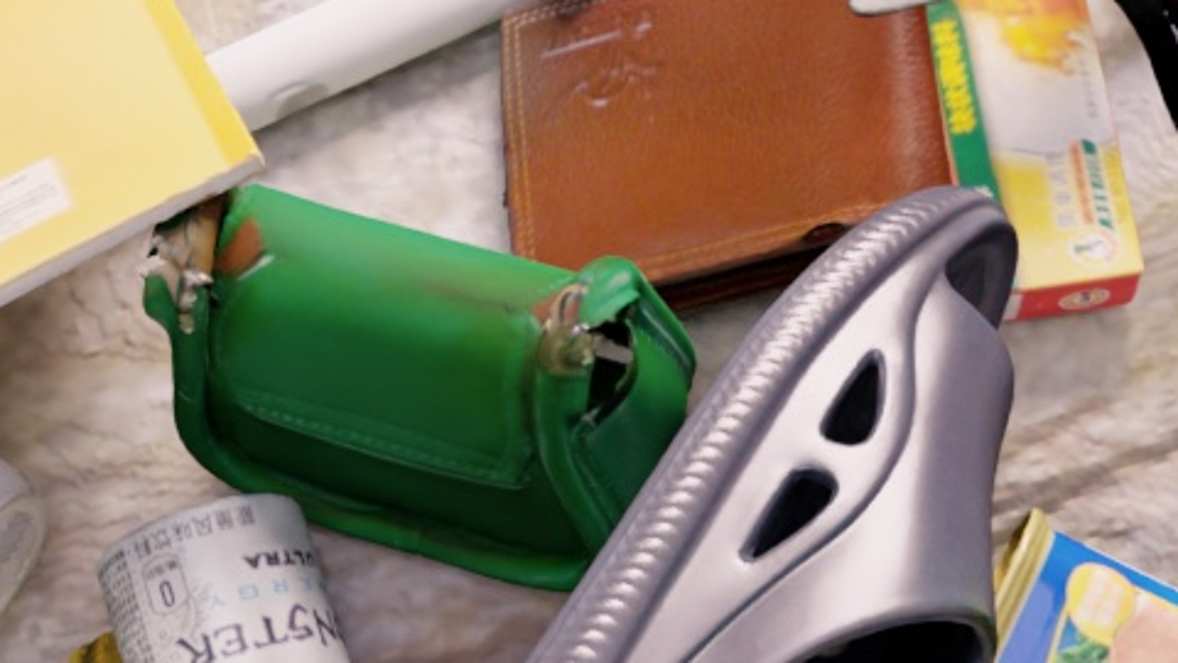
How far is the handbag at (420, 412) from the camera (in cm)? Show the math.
Edges: (143, 307), (686, 416)
True span ≈ 14.2 cm
Apparent span = sqrt((686 - 143)^2 + (416 - 307)^2) = 554 px
Focal length ≈ 2250 px
Depth = focal length * true span / apparent span = 2250 * 14.2 / 554 = 57.7 cm
